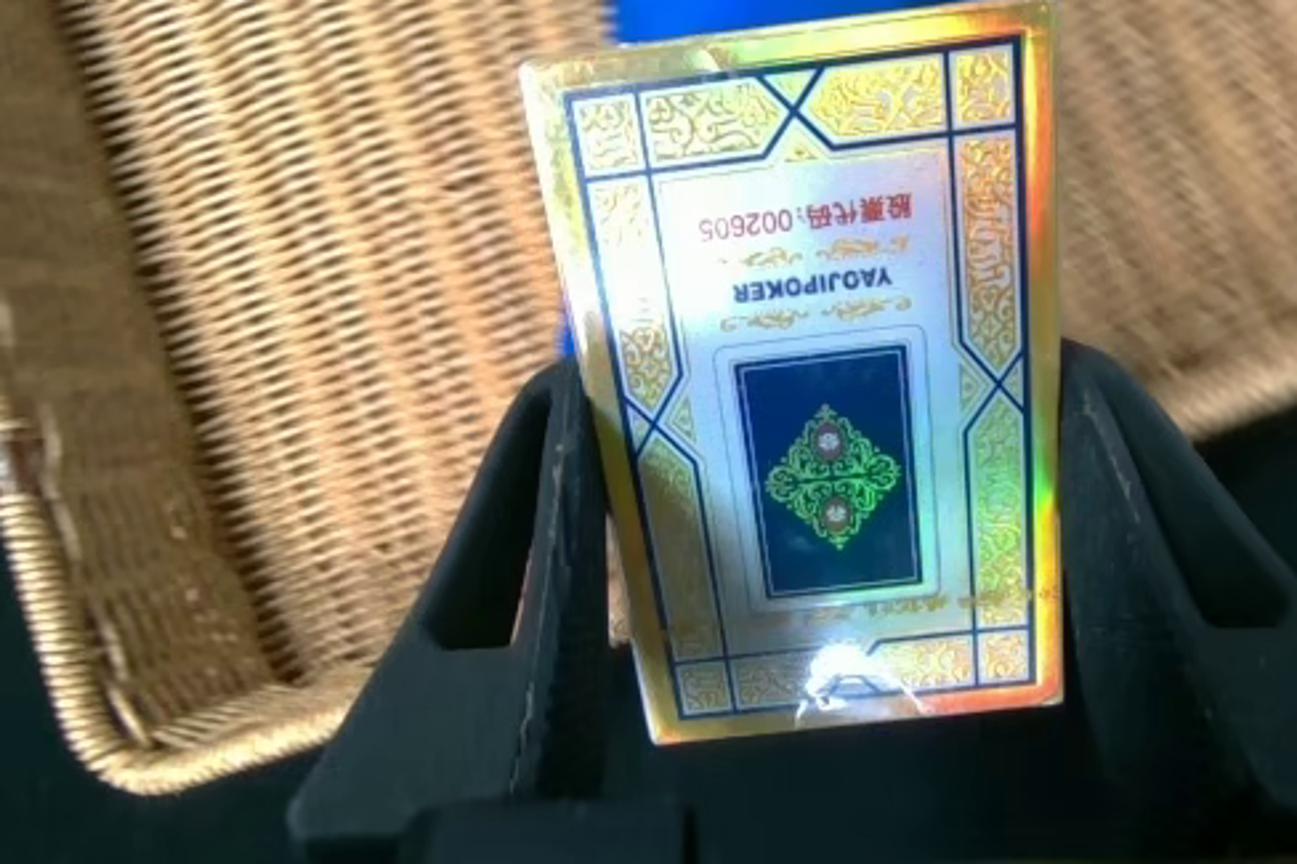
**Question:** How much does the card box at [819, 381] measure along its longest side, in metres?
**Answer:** About 0.091 m.

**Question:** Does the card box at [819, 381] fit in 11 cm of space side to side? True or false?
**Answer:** True.

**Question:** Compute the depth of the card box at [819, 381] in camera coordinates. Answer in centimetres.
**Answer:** About 10.6 cm.

